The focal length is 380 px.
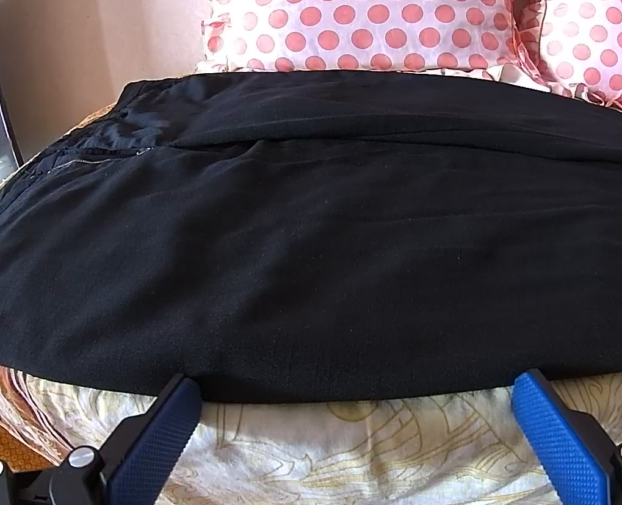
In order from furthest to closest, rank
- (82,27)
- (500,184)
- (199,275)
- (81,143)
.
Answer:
(82,27)
(81,143)
(500,184)
(199,275)

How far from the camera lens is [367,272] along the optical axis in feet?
0.488

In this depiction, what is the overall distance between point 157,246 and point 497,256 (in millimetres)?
157

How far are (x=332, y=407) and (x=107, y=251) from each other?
0.136 metres

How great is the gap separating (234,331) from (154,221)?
0.096m

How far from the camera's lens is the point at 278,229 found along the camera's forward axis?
0.177 m

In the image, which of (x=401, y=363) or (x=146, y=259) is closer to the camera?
(x=401, y=363)

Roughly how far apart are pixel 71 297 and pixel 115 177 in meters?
0.122

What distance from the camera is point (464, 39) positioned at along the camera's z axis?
411 millimetres

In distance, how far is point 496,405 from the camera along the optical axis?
101mm

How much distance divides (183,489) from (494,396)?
127 millimetres

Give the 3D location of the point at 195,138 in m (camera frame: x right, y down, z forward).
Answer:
(-0.089, -0.086, 0.266)

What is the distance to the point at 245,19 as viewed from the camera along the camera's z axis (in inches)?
17.67

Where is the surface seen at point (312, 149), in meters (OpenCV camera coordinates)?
(0.000, -0.069, 0.248)

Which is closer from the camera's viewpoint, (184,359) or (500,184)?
(184,359)

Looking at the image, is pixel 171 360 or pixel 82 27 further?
pixel 82 27

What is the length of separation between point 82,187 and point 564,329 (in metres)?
0.297

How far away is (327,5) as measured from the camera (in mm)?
419

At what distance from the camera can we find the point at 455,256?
0.153 meters

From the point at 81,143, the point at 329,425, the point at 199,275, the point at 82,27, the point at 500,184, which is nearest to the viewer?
the point at 329,425

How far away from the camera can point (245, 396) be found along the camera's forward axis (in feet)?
0.362

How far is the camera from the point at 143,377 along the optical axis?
0.112 m

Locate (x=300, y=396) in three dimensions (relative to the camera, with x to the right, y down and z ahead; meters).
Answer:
(-0.004, 0.043, 0.108)
